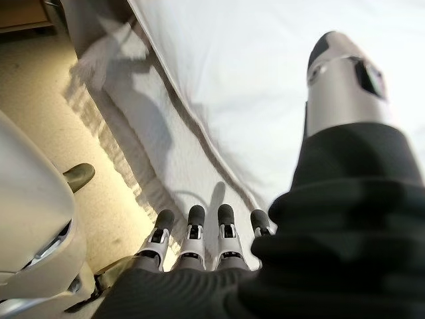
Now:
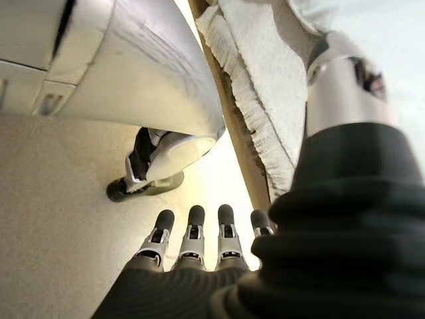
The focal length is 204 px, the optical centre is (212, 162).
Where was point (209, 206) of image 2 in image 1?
hidden
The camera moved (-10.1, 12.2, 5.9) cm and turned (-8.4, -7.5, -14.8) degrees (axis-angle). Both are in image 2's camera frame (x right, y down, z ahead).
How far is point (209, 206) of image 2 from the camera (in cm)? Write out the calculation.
Match in image 1: hidden, so can't triangulate
Depth ≈ 53.0 cm
